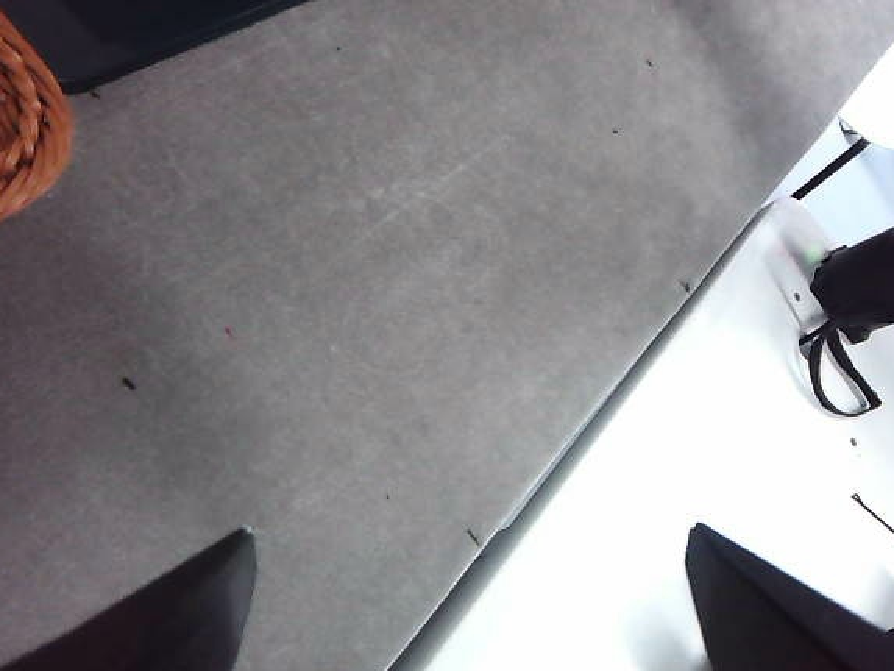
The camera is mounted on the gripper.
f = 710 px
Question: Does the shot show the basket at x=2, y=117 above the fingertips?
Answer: Yes

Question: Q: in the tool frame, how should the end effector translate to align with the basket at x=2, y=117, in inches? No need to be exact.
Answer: Left by 6 inches, up by 3 inches

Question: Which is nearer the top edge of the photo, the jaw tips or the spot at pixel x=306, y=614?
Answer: The jaw tips

